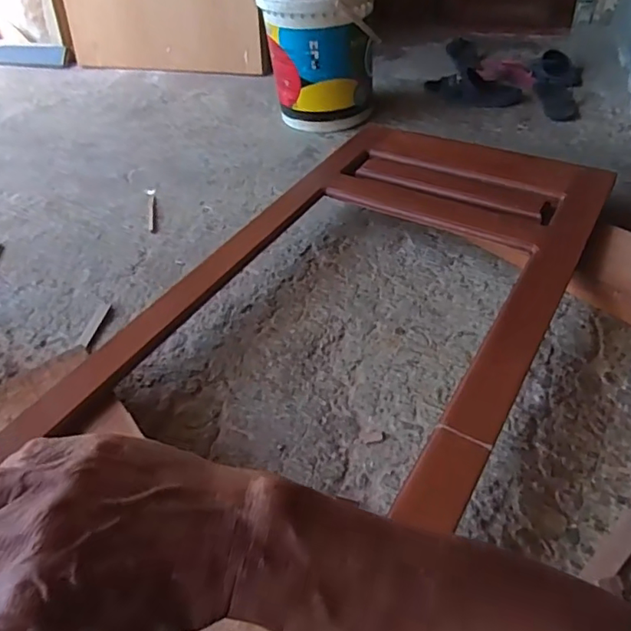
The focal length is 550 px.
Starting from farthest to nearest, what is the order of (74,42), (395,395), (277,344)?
(74,42) → (277,344) → (395,395)

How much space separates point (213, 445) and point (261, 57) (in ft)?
4.588

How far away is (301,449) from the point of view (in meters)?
0.821

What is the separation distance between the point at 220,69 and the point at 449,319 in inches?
52.75

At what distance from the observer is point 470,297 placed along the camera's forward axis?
991 millimetres

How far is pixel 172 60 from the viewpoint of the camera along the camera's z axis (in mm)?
1867

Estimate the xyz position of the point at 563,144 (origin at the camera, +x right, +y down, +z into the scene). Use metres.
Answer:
(0.633, -0.436, 1.341)

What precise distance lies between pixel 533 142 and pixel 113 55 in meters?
1.462

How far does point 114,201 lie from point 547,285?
1.008 metres

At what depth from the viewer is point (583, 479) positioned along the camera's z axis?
0.732 metres

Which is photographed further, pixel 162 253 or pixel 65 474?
pixel 162 253

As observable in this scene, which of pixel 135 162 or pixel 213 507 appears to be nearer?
pixel 213 507

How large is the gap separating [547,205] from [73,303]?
92.9cm

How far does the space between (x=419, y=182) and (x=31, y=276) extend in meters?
0.830

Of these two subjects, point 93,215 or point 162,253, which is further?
point 93,215

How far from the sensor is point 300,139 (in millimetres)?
1484

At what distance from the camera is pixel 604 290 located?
88.9 centimetres

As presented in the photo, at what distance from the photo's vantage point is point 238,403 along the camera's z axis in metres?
0.884

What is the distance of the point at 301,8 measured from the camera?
50.16 inches

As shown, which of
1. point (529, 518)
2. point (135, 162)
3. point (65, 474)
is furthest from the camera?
point (135, 162)

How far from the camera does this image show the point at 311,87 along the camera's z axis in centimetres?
140.7

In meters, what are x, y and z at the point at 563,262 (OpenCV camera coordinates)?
(0.412, -0.088, 0.879)

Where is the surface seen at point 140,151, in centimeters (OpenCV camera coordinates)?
(-48.3, -45.7, 152.8)
